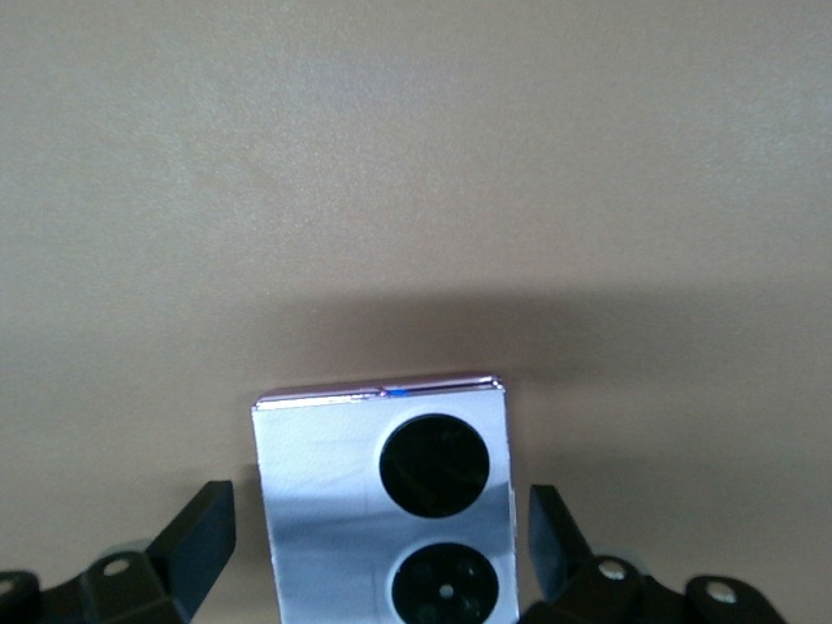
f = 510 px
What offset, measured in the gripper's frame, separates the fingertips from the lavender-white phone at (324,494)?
Left: 1.7 cm, then up: 1.0 cm, then back: 1.8 cm
